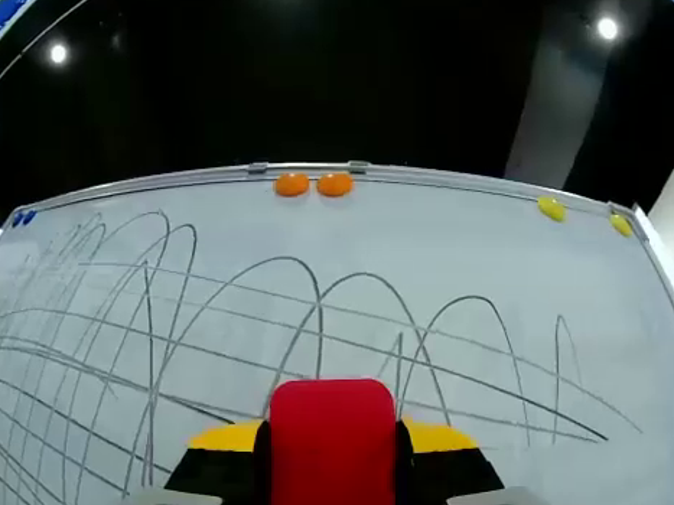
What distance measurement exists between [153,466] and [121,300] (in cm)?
11.9

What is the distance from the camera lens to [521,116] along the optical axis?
1334mm

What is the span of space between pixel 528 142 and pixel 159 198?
1.864 meters

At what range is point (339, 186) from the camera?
240mm

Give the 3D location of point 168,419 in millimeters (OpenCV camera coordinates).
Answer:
(-86, 82, 120)

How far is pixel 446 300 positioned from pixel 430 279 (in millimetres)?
18

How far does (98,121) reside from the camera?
103.1cm

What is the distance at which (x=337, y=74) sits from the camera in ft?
3.616

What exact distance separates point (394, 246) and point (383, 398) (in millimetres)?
116

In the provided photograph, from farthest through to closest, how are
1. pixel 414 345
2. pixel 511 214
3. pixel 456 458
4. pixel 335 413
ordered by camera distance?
pixel 511 214 → pixel 414 345 → pixel 335 413 → pixel 456 458

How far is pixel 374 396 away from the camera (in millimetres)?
103

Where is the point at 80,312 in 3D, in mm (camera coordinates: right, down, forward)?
(-194, 39, 167)

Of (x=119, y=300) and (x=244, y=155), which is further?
(x=244, y=155)

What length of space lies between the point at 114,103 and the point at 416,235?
149.9 centimetres

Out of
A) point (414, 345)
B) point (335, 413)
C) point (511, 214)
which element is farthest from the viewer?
point (511, 214)

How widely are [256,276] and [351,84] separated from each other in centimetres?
120.2

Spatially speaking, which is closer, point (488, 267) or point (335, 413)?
point (335, 413)

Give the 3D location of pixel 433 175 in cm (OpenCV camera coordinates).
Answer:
(8.6, -7.0, 25.7)

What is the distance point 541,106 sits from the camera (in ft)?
4.213

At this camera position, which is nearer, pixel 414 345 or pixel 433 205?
pixel 414 345

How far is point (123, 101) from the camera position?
101.4 cm

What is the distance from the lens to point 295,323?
16.1cm

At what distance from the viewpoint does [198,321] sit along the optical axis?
162 millimetres
